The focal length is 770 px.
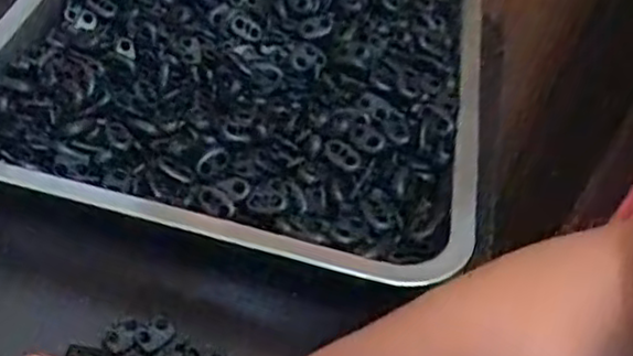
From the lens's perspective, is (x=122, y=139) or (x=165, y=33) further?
(x=165, y=33)

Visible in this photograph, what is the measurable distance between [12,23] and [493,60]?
438 millimetres

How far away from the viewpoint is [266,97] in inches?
17.33

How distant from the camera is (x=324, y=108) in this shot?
431 millimetres

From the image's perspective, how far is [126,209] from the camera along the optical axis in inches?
13.16

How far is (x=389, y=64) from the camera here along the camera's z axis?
1.533 ft

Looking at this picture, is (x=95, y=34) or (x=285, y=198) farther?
(x=95, y=34)

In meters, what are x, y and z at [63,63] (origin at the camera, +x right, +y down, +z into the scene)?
(-0.144, -0.066, 0.426)

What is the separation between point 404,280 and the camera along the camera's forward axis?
342mm

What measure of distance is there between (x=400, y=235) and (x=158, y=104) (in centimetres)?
15.2

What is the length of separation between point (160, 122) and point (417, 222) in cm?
14.5

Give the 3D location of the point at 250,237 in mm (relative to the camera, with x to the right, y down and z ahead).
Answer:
(-29, 26, 343)

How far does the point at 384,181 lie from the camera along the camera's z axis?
40.2 cm

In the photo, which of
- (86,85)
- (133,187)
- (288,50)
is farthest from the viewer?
(288,50)

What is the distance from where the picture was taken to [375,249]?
1.193 feet

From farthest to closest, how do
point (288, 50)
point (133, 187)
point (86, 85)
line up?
point (288, 50) → point (86, 85) → point (133, 187)

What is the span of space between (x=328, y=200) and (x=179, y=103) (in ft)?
0.347

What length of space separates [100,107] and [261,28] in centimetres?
12.0

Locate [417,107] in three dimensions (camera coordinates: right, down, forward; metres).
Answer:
(0.055, -0.039, 0.445)

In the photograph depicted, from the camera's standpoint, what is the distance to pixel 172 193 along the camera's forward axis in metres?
0.373

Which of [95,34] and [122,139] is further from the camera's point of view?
[95,34]

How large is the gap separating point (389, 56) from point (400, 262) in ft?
0.534

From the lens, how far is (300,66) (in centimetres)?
45.5
